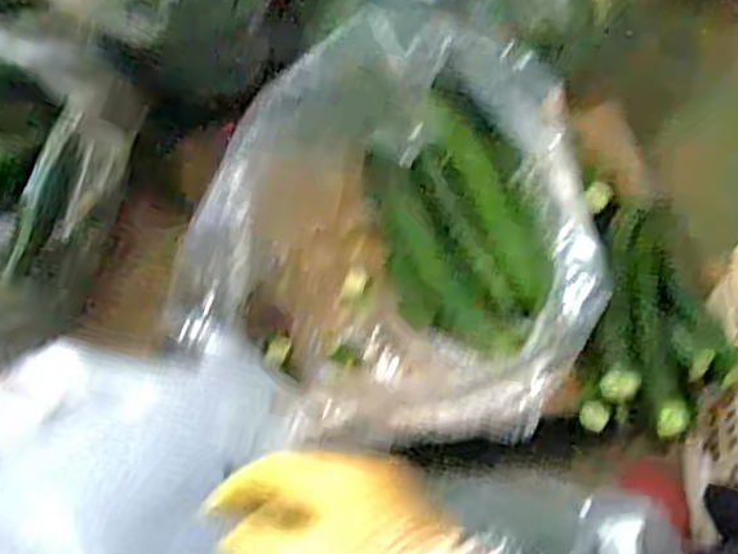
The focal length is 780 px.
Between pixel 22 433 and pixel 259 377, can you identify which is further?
pixel 259 377

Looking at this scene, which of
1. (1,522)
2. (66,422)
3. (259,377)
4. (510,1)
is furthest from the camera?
(510,1)

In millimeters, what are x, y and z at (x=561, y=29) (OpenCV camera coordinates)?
(235, -301, 925)

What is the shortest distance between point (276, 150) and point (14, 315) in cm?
30.8

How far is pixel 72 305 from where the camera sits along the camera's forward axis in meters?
0.737

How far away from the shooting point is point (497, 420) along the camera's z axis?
71.8 cm

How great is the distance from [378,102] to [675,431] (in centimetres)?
47.1

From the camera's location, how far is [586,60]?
3.142ft

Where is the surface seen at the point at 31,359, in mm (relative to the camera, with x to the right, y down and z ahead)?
(-297, 72, 706)

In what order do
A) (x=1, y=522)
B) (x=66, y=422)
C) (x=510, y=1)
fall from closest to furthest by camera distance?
(x=1, y=522)
(x=66, y=422)
(x=510, y=1)

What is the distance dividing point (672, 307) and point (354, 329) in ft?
1.068

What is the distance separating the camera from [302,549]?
369mm

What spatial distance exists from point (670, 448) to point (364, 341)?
38.9 cm

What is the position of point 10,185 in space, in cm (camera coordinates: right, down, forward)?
(-31.7, -8.2, 70.3)

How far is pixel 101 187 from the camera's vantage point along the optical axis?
743 mm

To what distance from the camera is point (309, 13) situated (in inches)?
35.99

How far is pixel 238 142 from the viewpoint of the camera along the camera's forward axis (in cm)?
81.3

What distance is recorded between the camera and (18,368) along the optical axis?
697 mm

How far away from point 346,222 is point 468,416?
0.307 m

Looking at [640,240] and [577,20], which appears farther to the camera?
[577,20]

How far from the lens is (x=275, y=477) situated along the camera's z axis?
39.1 centimetres

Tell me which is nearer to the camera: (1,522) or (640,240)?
(1,522)

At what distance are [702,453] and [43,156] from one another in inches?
29.76
